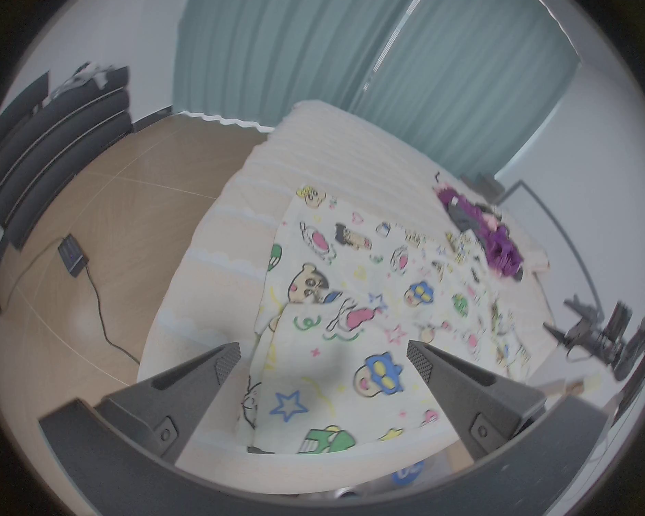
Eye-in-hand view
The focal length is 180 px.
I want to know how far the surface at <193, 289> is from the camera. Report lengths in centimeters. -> 14.8 centimeters.
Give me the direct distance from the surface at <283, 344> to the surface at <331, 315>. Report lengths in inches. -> 2.1 inches.
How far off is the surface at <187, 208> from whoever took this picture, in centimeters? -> 65.0 centimeters.
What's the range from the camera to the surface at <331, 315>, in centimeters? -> 16.4 centimeters.
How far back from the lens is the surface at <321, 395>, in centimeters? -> 11.4 centimeters.
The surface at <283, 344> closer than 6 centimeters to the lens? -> No.
